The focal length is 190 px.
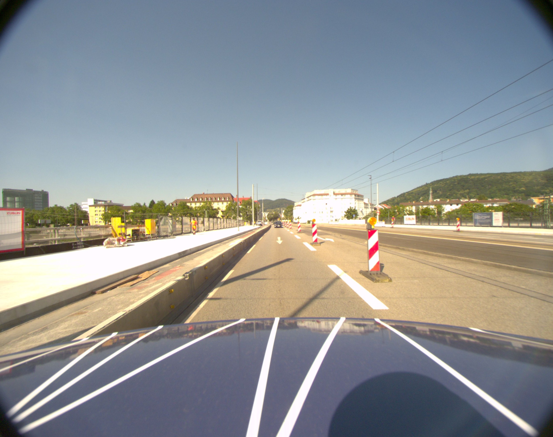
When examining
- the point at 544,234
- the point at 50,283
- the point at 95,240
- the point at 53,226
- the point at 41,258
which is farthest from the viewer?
the point at 53,226

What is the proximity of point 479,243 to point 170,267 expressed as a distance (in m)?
14.9

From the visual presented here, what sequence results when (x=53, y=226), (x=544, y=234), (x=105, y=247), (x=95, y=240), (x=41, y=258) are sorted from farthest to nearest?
(x=53, y=226) → (x=544, y=234) → (x=95, y=240) → (x=105, y=247) → (x=41, y=258)

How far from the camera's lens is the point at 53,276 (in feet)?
18.2

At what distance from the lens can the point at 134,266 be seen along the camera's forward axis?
677cm

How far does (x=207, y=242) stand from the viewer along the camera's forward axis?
13796 millimetres

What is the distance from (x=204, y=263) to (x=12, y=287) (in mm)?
4616

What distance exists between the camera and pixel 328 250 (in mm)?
9652

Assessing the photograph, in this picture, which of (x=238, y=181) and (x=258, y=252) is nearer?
(x=258, y=252)

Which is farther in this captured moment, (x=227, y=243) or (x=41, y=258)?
(x=227, y=243)

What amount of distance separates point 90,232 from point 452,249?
18.2m

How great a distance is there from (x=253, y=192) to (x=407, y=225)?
1325 inches

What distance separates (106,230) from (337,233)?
1721 cm

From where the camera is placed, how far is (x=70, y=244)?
32.6ft

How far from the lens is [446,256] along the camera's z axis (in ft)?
22.4

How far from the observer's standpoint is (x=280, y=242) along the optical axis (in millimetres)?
13989

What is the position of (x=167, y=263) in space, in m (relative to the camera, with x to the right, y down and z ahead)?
(-4.42, 1.74, 7.81)

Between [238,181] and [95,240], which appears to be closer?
[95,240]

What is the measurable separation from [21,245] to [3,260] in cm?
71

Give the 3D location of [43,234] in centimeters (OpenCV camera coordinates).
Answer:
(-1056, 64, 876)

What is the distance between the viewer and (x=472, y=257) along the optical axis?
6565mm

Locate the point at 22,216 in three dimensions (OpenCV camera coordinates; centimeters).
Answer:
(-1053, -19, 803)

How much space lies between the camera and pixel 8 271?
5986 mm
